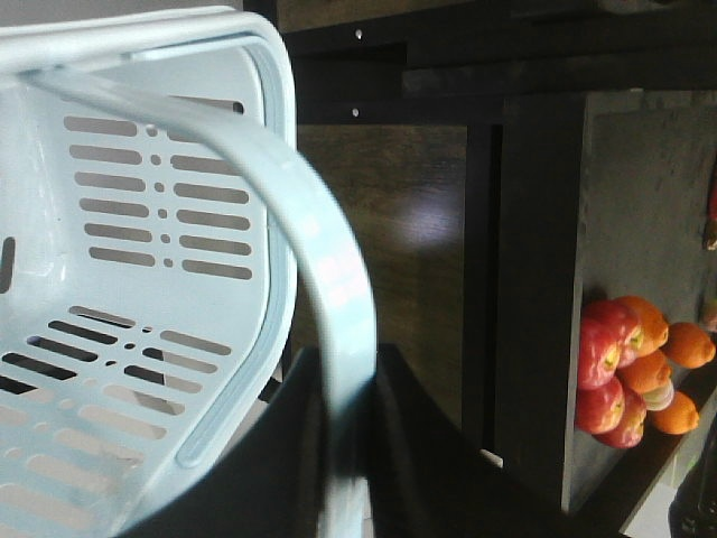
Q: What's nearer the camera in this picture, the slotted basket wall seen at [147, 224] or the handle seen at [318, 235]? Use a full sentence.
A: Between the handle seen at [318, 235] and the slotted basket wall seen at [147, 224], the nearer to the camera turns out to be the handle.
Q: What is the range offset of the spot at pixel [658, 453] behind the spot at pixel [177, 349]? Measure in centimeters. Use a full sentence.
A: How much farther the spot at pixel [658, 453] is than the spot at pixel [177, 349] from the camera: 82 cm.
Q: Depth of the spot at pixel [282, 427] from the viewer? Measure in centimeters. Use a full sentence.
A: The z-distance from the camera to the spot at pixel [282, 427] is 8 cm.
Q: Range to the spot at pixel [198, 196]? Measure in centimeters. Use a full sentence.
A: The estimated depth of the spot at pixel [198, 196] from the camera is 31 cm.
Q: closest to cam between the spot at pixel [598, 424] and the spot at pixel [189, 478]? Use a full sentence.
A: Of the spot at pixel [598, 424] and the spot at pixel [189, 478], nearest the camera position is the spot at pixel [189, 478].
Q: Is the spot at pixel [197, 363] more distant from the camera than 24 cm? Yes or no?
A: Yes.
